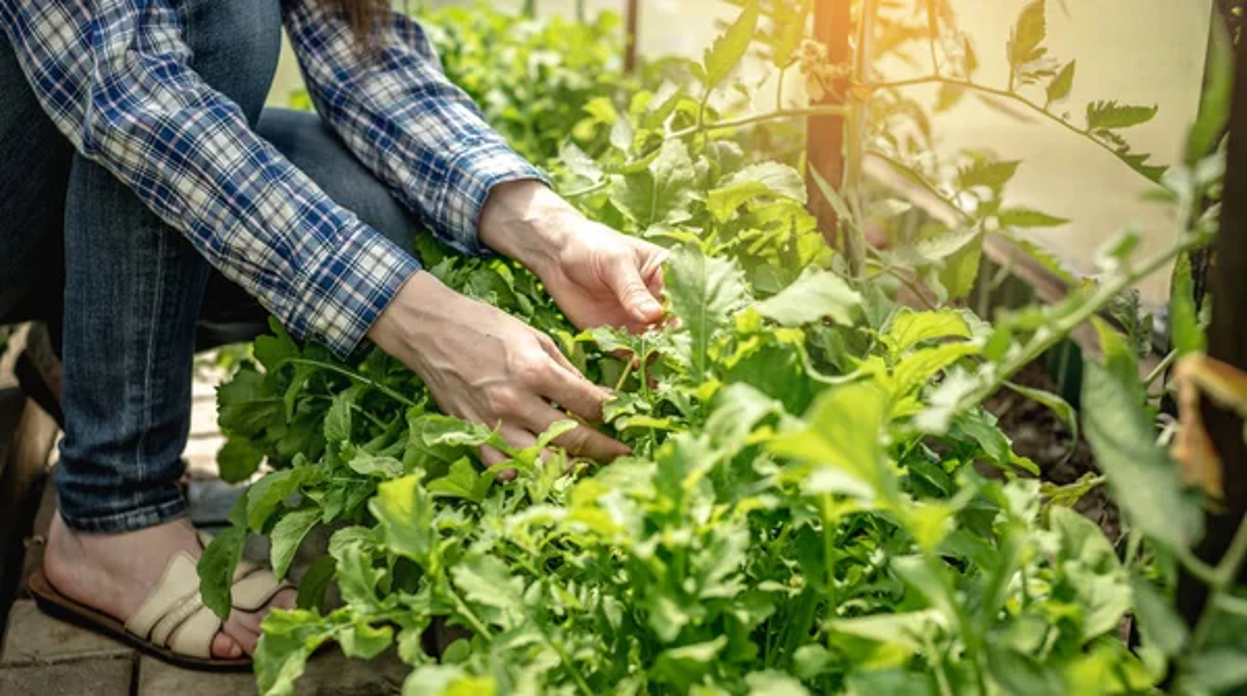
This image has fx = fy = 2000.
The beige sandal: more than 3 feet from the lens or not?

Yes.

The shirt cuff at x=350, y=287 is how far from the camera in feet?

The depth is 4.9 feet.

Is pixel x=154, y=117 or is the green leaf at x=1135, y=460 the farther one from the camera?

Pixel x=154, y=117, it's more distant.

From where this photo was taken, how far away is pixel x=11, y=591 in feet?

Looks like 5.9 feet.

